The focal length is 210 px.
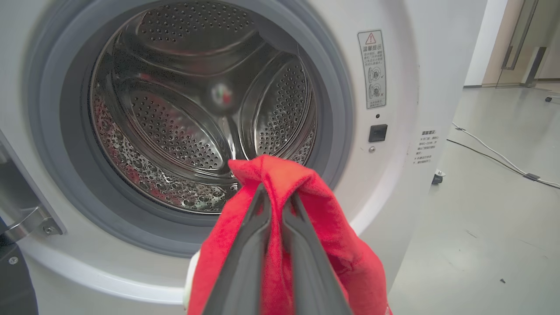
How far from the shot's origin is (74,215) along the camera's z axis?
230 mm

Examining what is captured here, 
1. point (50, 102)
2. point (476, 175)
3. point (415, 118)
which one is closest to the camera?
point (50, 102)

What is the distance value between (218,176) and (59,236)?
393 millimetres

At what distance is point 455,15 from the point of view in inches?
7.57

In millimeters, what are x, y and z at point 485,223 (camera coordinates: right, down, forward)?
(738, 202, 734)

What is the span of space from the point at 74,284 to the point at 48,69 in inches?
10.50

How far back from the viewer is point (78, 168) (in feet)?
0.704

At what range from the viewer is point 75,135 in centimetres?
21.1

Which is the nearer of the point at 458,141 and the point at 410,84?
the point at 410,84

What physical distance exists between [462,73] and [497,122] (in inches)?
80.40

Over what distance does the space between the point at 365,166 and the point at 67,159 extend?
33.0 cm

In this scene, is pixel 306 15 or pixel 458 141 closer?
pixel 306 15

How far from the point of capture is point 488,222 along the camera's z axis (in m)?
0.734

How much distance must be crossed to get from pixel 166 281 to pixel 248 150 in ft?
1.216

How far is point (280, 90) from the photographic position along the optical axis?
0.545 meters

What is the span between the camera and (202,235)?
302 mm

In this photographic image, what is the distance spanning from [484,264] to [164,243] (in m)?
0.846

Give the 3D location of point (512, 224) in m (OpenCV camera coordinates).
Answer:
(0.828, 0.205, 0.716)

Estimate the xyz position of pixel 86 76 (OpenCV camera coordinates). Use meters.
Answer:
(-0.204, -0.096, 0.215)

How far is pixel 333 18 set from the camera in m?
0.190

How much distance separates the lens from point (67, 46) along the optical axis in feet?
0.527

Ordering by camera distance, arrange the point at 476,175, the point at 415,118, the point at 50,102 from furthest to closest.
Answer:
the point at 476,175 > the point at 415,118 > the point at 50,102

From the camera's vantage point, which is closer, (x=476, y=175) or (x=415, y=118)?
(x=415, y=118)
